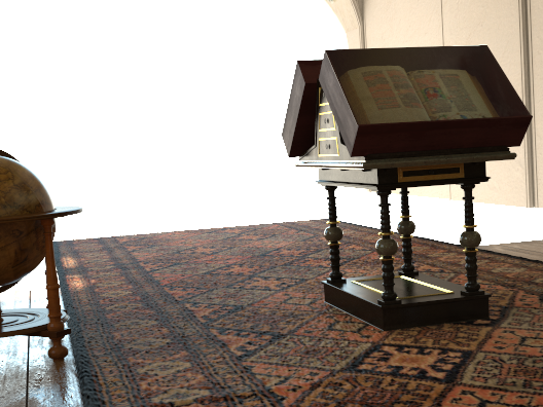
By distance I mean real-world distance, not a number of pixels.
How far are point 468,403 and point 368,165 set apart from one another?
1.98 metres

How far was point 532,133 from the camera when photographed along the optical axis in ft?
50.9

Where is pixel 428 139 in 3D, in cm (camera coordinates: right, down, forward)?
(104, -42, 600)

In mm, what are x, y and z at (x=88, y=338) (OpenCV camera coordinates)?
(-1313, 975, 6601)

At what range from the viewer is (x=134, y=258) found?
1147cm

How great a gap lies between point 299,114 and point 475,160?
1.55 m

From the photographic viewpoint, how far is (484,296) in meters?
6.35

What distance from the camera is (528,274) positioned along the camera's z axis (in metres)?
8.15

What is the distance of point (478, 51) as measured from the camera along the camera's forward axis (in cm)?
654

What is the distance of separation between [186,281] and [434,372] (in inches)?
178

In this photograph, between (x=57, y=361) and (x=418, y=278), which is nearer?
(x=57, y=361)

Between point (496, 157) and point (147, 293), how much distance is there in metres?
3.78

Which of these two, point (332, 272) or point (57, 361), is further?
point (332, 272)

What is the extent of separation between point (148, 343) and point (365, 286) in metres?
1.76

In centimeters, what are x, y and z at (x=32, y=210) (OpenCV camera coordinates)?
(-157, 4, 605)

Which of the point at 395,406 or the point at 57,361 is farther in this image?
the point at 57,361

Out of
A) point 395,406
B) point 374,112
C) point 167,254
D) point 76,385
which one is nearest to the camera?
point 395,406

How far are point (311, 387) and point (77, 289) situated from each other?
475cm

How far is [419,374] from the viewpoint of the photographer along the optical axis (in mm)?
4980

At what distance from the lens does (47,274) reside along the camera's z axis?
19.7 feet

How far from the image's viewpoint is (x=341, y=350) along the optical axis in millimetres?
5693

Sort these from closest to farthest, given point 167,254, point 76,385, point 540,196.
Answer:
1. point 76,385
2. point 167,254
3. point 540,196

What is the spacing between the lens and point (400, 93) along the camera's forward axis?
20.0ft
